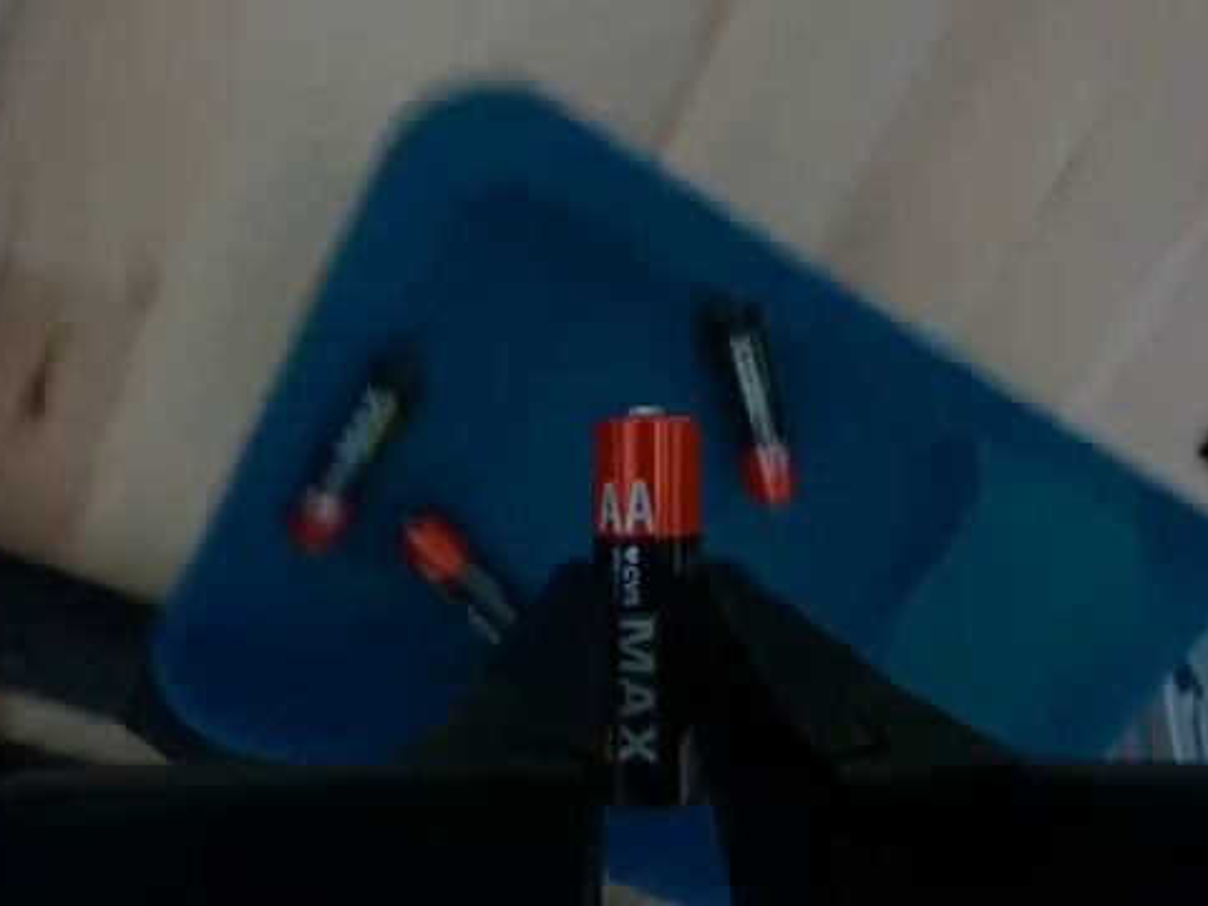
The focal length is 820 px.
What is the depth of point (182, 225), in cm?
18.4
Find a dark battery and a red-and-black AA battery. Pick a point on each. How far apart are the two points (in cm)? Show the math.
Dark battery: at (325, 504), depth: about 19.5 cm
Red-and-black AA battery: at (645, 489), depth: about 9.5 cm
Difference across the image: about 6.8 cm
Depth difference = 19.5 - 9.5 = 10.0 cm
Distance = sqrt(difference across the image^2 + depth difference^2) = sqrt(6.8^2 + 10.0^2) = 12.1 cm
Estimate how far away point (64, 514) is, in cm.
19.8
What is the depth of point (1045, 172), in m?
0.209
